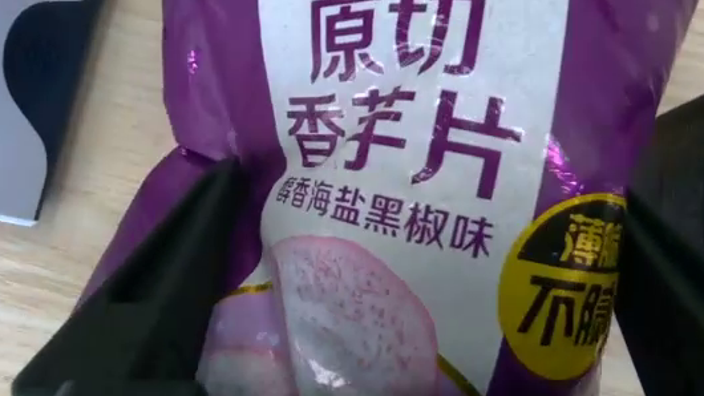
How far off is the point at column 461, row 362 from whoever took this picture? Give it in metres. Number only. -> 0.079
Taking the point at column 546, row 263 as the reference, how far behind it is the point at column 614, row 380 in depth? Give it in metres. Number only. -> 0.084
Determine whether the point at column 433, row 298 is located at a distance greater than 0.18 m from the camera. Return a boolean. -> False
Under 0.09 m from the camera, the point at column 68, row 92? Return a boolean. -> False
